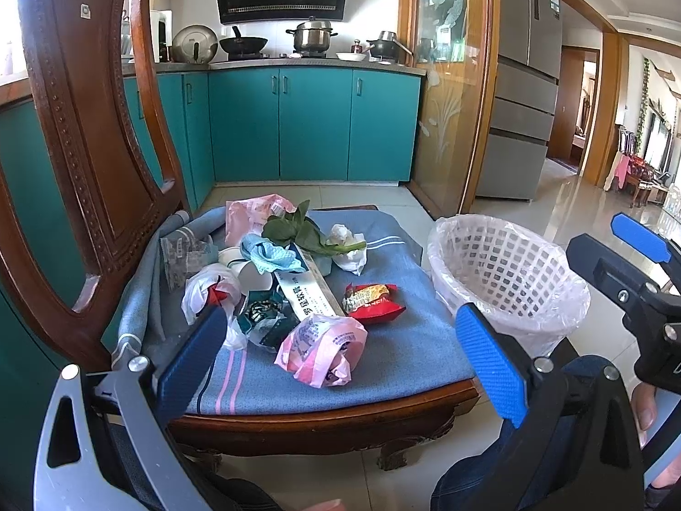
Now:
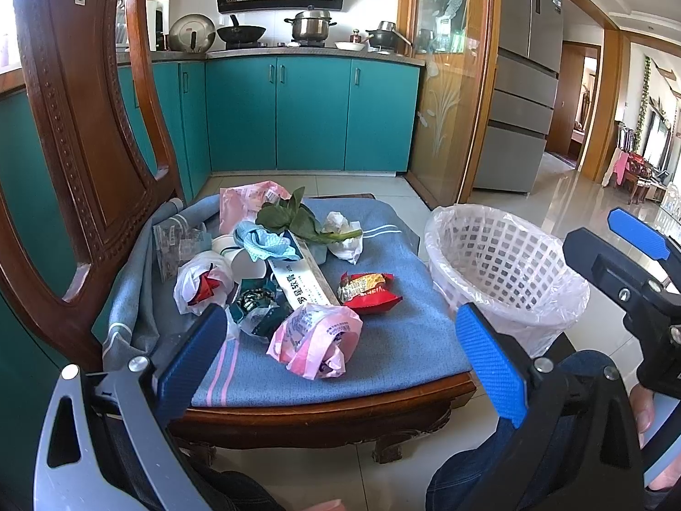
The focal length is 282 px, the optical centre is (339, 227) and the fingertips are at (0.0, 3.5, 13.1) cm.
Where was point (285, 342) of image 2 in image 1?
[292, 352]
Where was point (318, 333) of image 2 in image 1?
[324, 343]
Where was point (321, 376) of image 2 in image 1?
[328, 385]
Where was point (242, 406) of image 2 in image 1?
[251, 413]
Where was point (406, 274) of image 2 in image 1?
[410, 284]
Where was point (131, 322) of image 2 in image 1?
[140, 332]
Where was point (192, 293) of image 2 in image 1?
[200, 305]
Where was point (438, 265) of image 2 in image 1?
[441, 276]
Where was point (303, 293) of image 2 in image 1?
[309, 304]
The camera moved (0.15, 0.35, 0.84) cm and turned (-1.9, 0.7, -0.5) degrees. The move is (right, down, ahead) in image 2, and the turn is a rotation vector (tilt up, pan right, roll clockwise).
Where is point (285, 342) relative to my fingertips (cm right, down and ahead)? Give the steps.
In image 1: (292, 352)
Lens distortion: small
Without the rotation = (292, 352) rotated by (1.9, -0.7, 0.5) degrees = (288, 341)
Shift in x = 288 − 285 = 3 px, too small to triangulate
Depth ≈ 22.4 cm
Right of the camera ≈ -4.7 cm
Down from the camera ≈ 9.9 cm
From the fingertips = (right, down, depth) − fingertips = (-4.7, 9.9, 22.4) − (0.0, 3.5, 13.1) = (-4.7, 6.4, 9.3) cm
Would closing now pinch that exact spot? no
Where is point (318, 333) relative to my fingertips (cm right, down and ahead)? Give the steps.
In image 1: (324, 343)
Lens distortion: small
Without the rotation = (324, 343) rotated by (1.9, -0.7, 0.5) degrees = (320, 332)
Shift in x = 320 − 318 = 2 px, too small to triangulate
Depth ≈ 21.7 cm
Right of the camera ≈ -1.7 cm
Down from the camera ≈ 8.7 cm
From the fingertips = (right, down, depth) − fingertips = (-1.7, 8.7, 21.7) − (0.0, 3.5, 13.1) = (-1.7, 5.2, 8.6) cm
Would closing now pinch that exact spot? no
